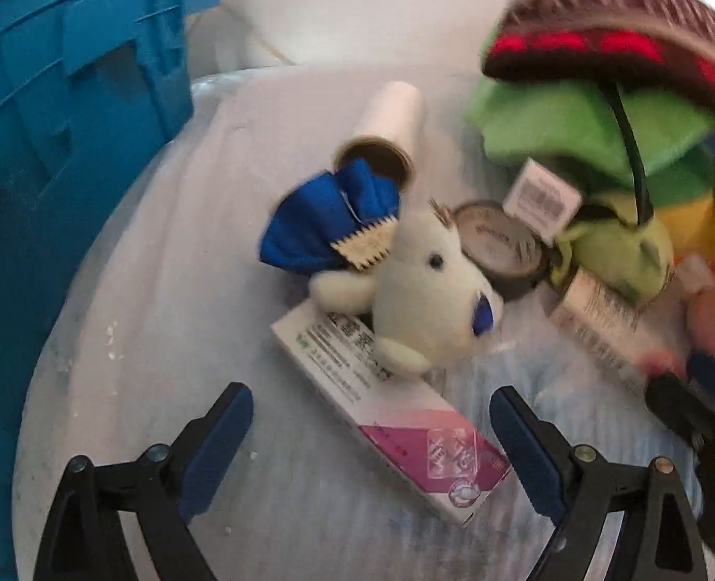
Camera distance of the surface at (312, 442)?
109 mm.
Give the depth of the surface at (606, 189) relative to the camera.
106 mm.
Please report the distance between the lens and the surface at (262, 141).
228 mm.
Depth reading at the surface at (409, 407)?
96 mm.
